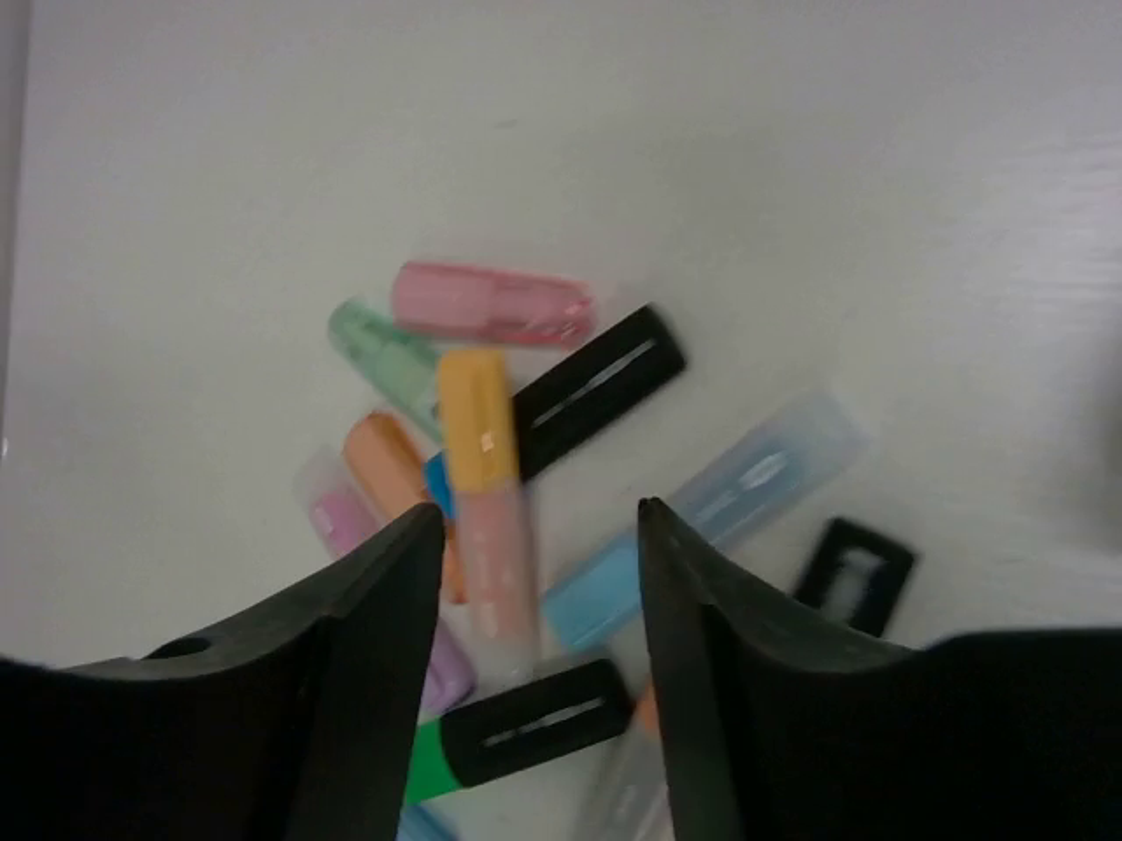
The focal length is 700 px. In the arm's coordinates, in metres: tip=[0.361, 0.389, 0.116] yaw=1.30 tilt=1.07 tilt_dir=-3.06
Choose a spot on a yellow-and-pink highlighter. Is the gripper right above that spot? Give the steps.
Yellow-and-pink highlighter: pixel (482, 489)
Where the gripper would land: (685, 505)
Gap right in the image ≈ -0.057 m
Gap up in the image ≈ 0.006 m
Image right, in the arm's axes = (cos(yaw), sin(yaw)) = (cos(1.30), sin(1.30)) = (0.267, 0.964)
Image up, in the arm's axes = (-sin(yaw), cos(yaw)) = (-0.964, 0.267)
Move = gap right × image right + gap up × image up = -0.057 × (0.267, 0.964) + 0.006 × (-0.964, 0.267) = (-0.021, -0.053) m
Target = tip + move = (0.361, 0.389) + (-0.021, -0.053) = (0.340, 0.336) m
Distance to move = √((-0.021)² + (-0.053)²) = 0.057 m
Lined up (within 0.02 m)? 0.057 ≥ 0.02, so no
